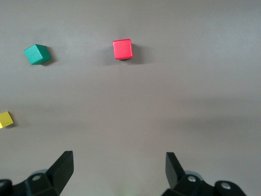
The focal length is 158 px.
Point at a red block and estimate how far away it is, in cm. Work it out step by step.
Pixel: (122, 49)
Opposite edges: (121, 39), (124, 59)
Size in the image = √((124 − 121)² + (59 − 39)²) = 20 px
Real size ≈ 5.7 cm
Depth = focal length × real size ÷ size in the image = 158 × 5.7 ÷ 20 = 45.0 cm
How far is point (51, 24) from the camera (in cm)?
52.5
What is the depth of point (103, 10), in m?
0.504
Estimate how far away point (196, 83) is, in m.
0.532
